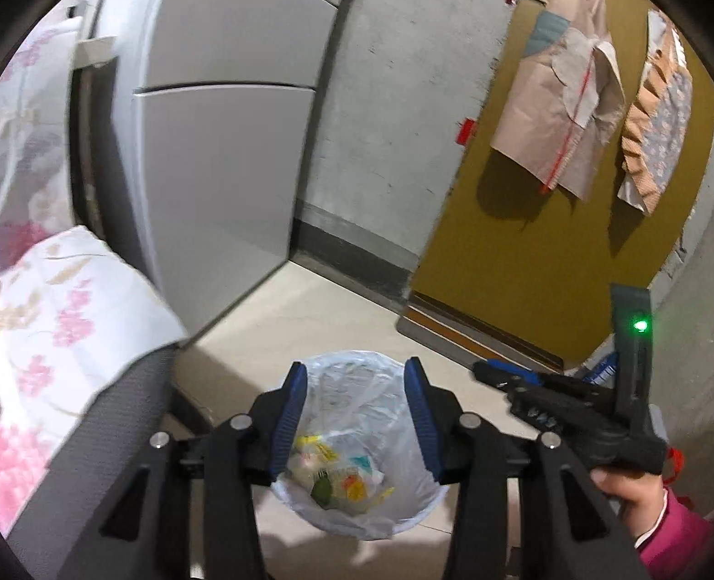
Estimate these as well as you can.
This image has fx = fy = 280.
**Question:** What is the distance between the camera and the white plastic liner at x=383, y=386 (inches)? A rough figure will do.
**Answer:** approx. 17 in

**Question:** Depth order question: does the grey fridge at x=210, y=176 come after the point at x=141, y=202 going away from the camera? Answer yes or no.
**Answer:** yes

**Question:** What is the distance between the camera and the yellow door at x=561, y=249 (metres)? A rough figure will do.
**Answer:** approx. 0.62 m

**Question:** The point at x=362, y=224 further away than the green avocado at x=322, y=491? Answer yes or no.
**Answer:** yes

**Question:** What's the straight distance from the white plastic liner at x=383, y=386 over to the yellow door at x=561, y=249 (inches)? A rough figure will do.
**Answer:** approx. 24 in

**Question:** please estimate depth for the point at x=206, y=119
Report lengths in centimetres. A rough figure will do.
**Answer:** approx. 38 cm

